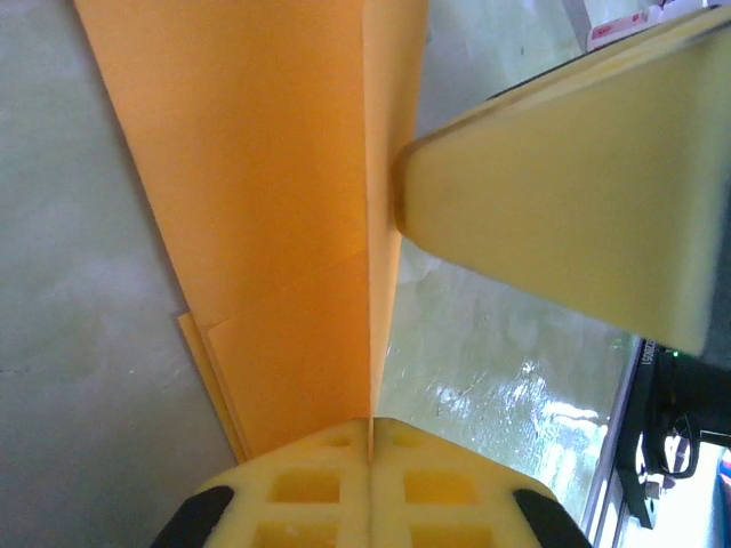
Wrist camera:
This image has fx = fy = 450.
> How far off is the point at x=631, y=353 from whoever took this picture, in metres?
0.291m
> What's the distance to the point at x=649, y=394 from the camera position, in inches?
11.2in
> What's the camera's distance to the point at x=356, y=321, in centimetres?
9.9cm
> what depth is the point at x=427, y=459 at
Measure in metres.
0.073m
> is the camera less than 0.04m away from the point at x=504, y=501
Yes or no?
No
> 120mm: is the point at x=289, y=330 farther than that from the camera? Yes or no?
No
